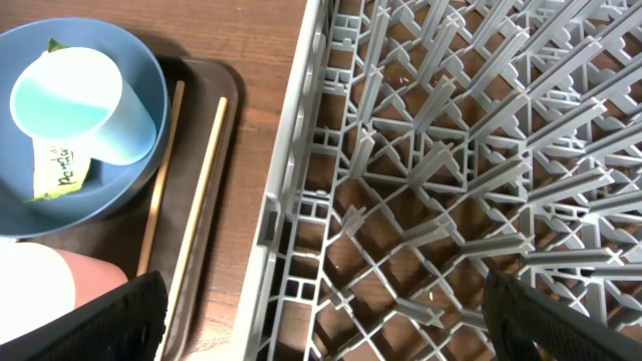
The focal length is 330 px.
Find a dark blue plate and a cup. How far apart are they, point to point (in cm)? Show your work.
Dark blue plate: pixel (30, 219), depth: about 27.2 cm
Cup: pixel (76, 106), depth: about 26.4 cm
Difference across the image: about 10.3 cm
Depth difference = 27.2 - 26.4 = 0.8 cm
Total distance = sqrt(difference across the image^2 + depth difference^2) = sqrt(10.3^2 + 0.8^2) = 10.3 cm
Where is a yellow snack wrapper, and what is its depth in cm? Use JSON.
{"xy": [61, 163], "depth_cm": 29.1}
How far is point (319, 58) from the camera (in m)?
0.28
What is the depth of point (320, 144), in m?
0.30
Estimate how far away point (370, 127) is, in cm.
30.6
